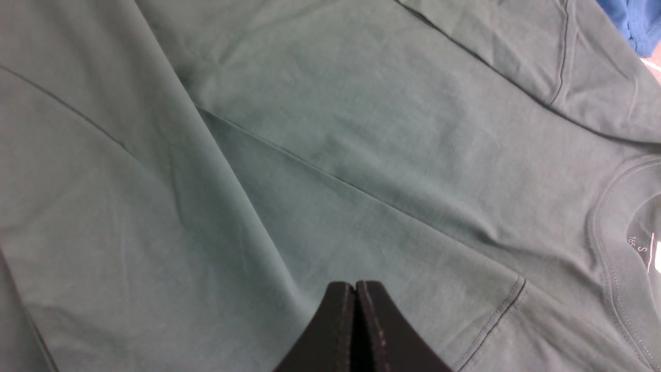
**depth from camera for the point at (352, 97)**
roughly 306 mm

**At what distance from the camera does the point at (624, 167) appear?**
roughly 327 mm

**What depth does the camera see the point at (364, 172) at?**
roughly 287 mm

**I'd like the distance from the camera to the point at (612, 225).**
roughly 307 mm

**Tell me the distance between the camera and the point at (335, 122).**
roughly 296 mm

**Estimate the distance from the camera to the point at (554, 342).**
roughly 268 mm

